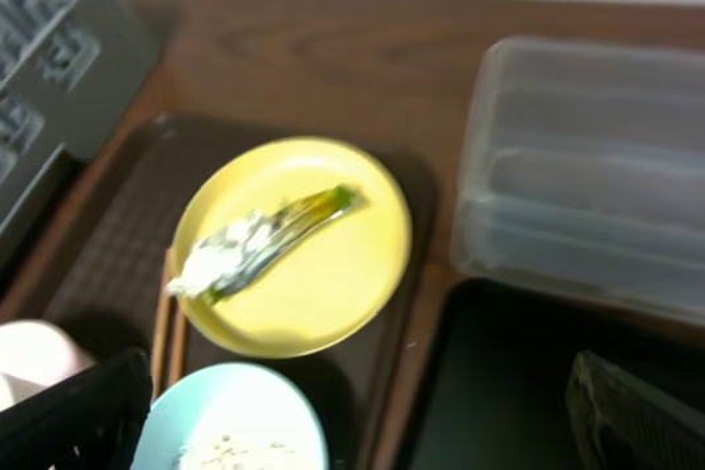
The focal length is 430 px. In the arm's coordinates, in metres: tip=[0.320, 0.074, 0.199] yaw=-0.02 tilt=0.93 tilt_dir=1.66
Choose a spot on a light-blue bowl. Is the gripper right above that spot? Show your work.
Light-blue bowl: at (234, 418)
Spot straight below the gripper: (398, 436)
Gap right in the picture ≈ -0.109 m
Gap up in the picture ≈ 0.010 m
Picture right, in the arm's axes = (cos(yaw), sin(yaw)) = (cos(-0.02), sin(-0.02)) = (1.000, -0.020)
Picture up, in the arm's axes = (-sin(yaw), cos(yaw)) = (0.020, 1.000)
Move = gap right × picture right + gap up × picture up = -0.109 × (1.000, -0.020) + 0.010 × (0.020, 1.000) = (-0.109, 0.012) m
New position = tip + move = (0.320, 0.074) + (-0.109, 0.012) = (0.211, 0.086) m
Length of the move = √((-0.109)² + 0.012²) = 0.110 m
Lined up (within 0.02 m)? 0.110 ≥ 0.02, so no
